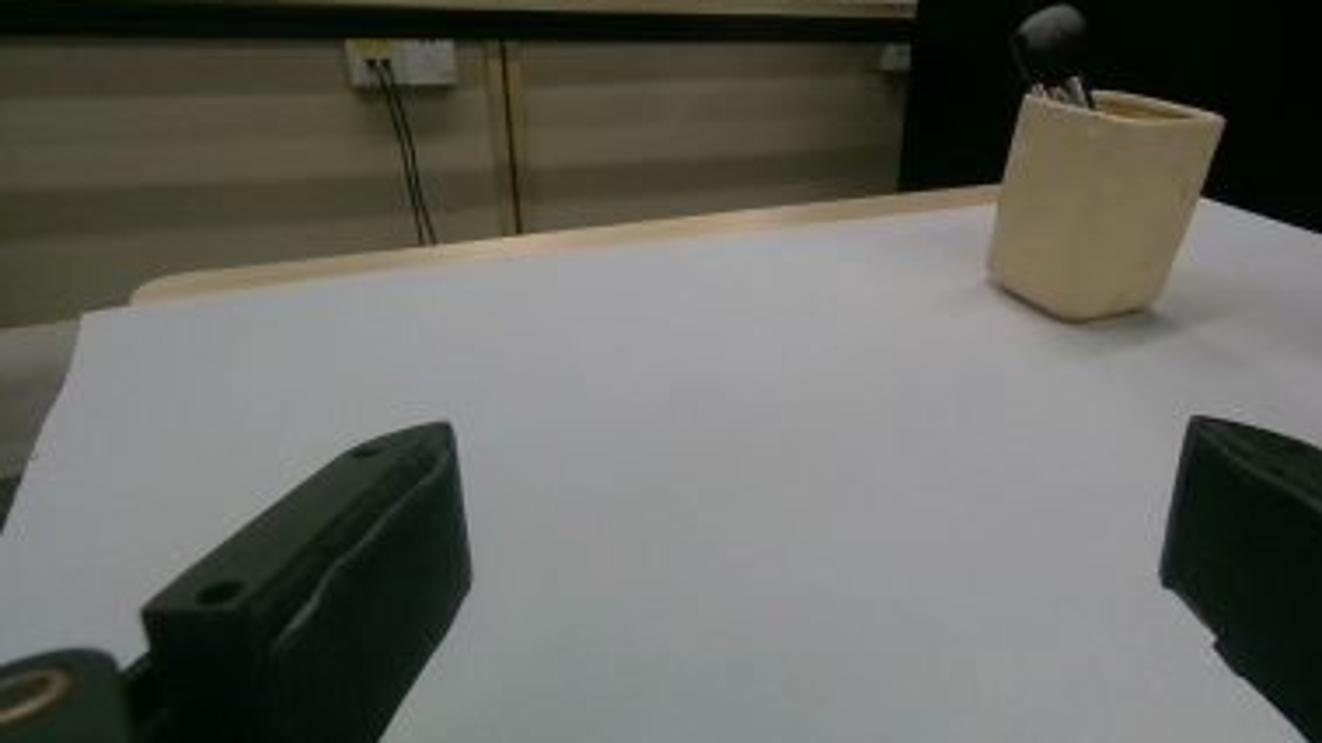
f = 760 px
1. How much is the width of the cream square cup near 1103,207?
Probably around 100 millimetres.
